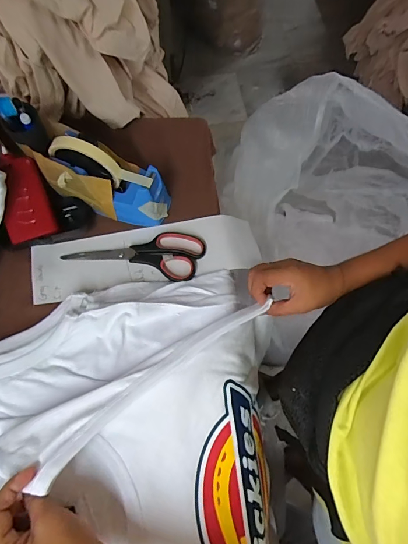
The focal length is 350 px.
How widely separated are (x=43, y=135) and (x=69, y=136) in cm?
3.1

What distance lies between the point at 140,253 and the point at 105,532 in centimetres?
30.0

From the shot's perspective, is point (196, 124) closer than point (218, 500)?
No

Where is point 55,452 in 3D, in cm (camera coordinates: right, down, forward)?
(-13.8, 16.7, 31.9)

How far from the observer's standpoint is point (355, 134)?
0.740m

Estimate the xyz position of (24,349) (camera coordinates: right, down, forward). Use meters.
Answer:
(-0.203, 0.087, 0.390)

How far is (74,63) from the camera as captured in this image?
419 millimetres

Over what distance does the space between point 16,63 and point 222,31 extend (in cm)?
130.9

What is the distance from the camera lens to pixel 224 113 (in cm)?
143.1

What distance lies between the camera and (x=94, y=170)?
413 millimetres

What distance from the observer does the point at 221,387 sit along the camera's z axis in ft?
1.256

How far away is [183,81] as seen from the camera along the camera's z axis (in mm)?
1452

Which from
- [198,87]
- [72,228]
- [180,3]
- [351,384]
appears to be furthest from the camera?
[198,87]

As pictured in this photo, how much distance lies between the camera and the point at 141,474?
349 mm

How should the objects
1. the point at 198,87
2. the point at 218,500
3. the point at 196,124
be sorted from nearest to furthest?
the point at 218,500 → the point at 196,124 → the point at 198,87

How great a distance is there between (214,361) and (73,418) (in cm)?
15.5

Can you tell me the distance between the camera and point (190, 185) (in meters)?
0.495

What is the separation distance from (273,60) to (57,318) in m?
1.458

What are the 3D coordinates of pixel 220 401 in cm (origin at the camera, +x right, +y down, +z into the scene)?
(1.8, 14.2, 37.8)

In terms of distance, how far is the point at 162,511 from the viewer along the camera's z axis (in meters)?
0.339

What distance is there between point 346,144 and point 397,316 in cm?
60.6

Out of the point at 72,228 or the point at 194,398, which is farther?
the point at 72,228

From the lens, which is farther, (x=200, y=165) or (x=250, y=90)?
(x=250, y=90)
